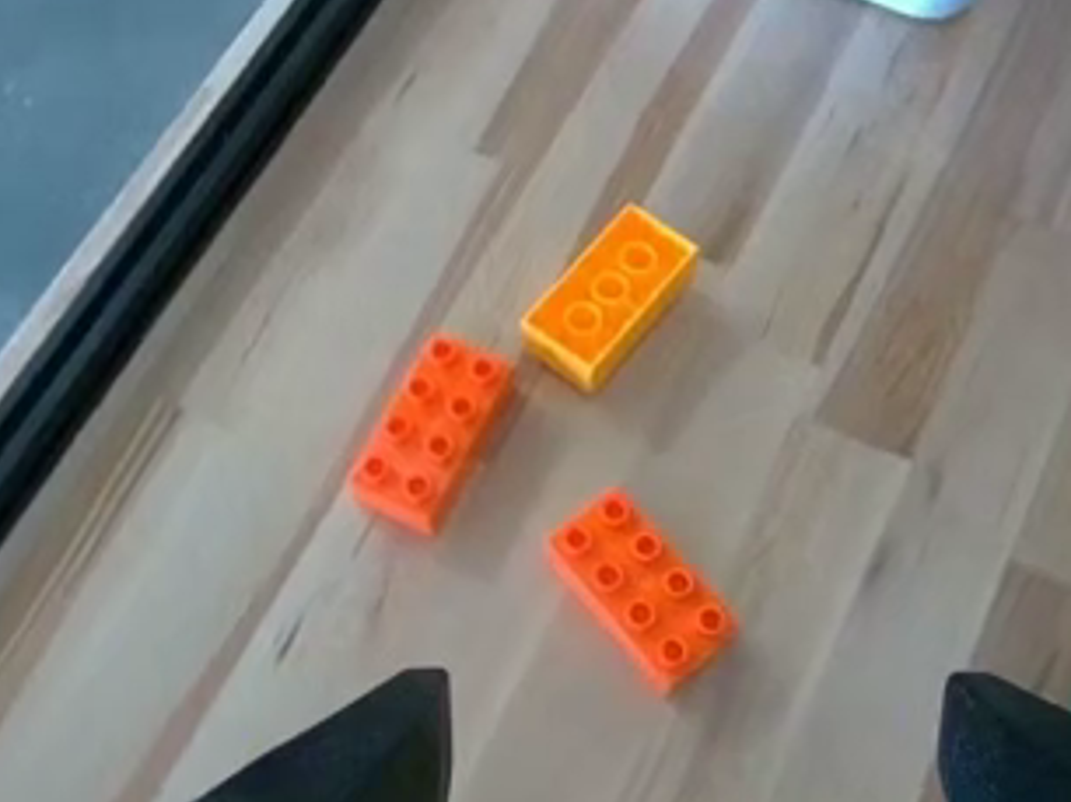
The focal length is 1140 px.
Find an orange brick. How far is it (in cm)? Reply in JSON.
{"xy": [414, 464], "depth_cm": 38.5}
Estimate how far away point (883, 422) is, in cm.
41.4
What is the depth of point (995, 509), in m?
0.403
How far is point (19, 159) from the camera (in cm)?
144.2
